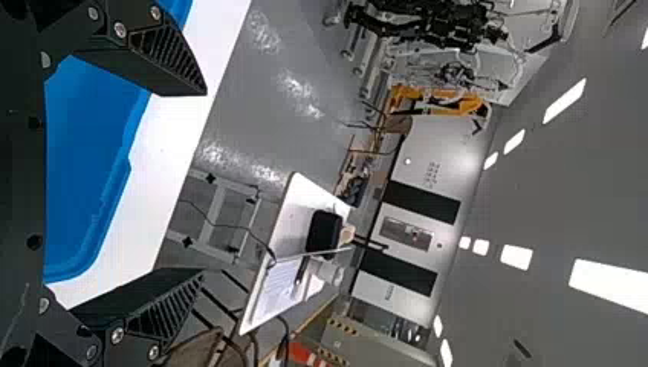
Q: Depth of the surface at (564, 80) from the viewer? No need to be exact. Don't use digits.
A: Seventeen feet
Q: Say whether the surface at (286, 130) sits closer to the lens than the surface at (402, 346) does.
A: Yes
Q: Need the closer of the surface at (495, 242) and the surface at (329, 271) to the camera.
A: The surface at (329, 271)
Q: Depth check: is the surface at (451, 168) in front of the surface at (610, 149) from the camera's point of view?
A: No
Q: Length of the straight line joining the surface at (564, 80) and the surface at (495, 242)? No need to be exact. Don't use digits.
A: Ten feet
